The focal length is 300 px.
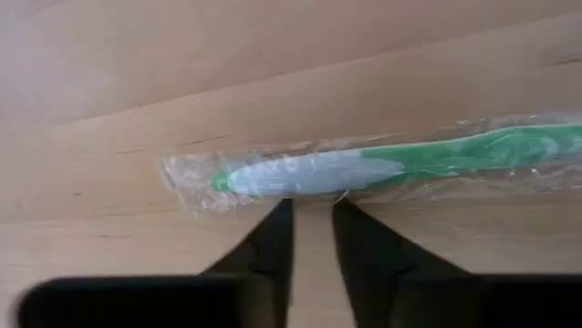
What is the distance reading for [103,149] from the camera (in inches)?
4.77

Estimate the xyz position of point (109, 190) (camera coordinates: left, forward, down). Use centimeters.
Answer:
(7.8, 12.7, 1.3)

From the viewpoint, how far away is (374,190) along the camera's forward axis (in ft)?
0.30

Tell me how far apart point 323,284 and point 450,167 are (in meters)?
0.06

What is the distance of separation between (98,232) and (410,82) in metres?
0.14

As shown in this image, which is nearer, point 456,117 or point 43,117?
point 456,117

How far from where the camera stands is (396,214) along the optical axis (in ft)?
0.31

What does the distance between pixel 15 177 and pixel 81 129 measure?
0.174 ft

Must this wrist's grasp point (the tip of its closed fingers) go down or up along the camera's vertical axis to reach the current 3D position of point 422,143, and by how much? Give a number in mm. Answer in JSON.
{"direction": "up", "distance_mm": 24}

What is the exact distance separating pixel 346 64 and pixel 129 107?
0.08 meters

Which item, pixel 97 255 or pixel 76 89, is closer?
pixel 76 89

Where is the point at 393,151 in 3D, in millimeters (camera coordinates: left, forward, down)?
(-31, 88, -3)

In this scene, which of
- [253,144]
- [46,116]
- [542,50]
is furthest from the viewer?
[46,116]

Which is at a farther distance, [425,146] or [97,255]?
[97,255]

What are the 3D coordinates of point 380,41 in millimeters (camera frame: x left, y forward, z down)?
(-26, 83, -34)

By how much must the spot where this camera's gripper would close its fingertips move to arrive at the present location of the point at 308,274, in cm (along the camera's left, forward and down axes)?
(0.3, 0.2, 2.4)

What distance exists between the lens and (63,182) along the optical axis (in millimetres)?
133

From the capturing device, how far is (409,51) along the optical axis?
0.270ft

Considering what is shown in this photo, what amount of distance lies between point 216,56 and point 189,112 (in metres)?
0.02

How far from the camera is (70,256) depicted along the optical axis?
14.6cm

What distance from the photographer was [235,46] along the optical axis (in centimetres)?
9.5

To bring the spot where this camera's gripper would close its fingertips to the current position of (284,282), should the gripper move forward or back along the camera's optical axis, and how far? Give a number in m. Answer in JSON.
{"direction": "back", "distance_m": 0.039}

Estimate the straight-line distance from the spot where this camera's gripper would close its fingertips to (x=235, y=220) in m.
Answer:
0.03

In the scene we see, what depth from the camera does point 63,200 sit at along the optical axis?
0.446 ft

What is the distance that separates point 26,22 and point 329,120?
12.3 centimetres

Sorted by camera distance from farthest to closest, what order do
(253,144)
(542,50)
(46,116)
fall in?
(46,116) > (253,144) > (542,50)

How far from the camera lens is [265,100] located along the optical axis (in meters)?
0.10
